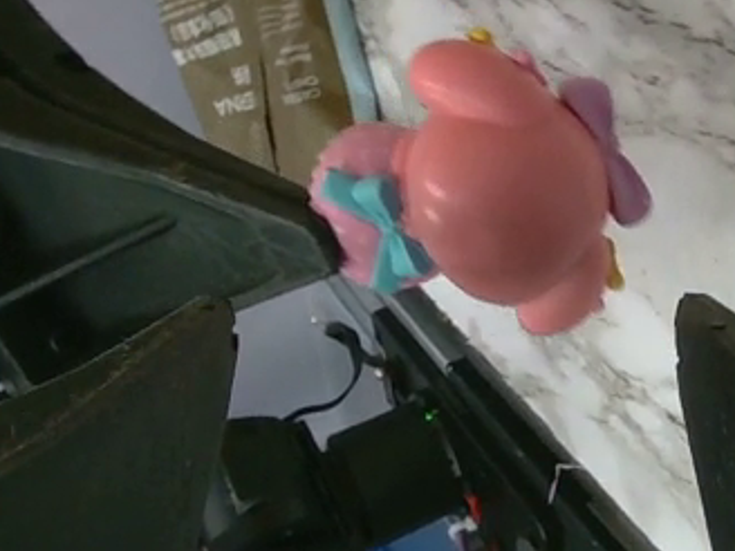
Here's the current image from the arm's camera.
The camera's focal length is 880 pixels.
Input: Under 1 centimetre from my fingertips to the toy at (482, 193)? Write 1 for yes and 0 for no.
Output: 0
